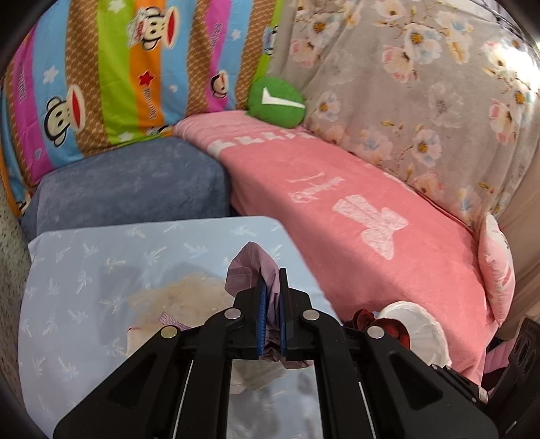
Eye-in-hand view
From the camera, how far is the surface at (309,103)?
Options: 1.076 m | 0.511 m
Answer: 1.076 m
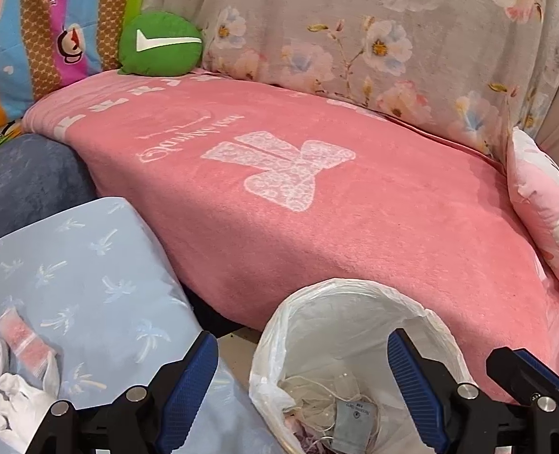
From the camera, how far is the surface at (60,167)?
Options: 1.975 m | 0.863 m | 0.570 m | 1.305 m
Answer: 0.570 m
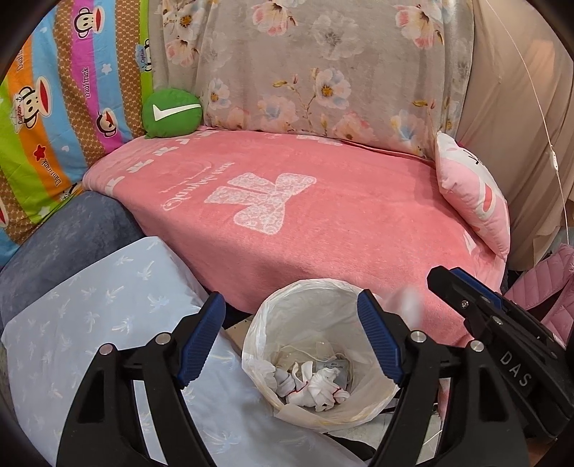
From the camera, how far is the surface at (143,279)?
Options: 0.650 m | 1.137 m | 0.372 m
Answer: 0.372 m
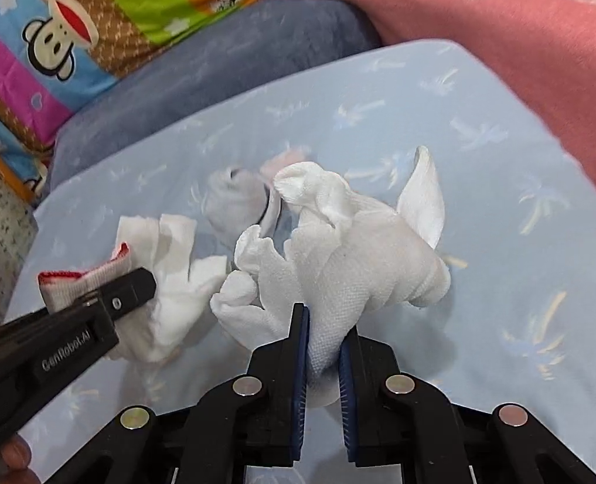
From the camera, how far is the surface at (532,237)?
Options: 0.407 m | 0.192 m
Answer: 0.192 m
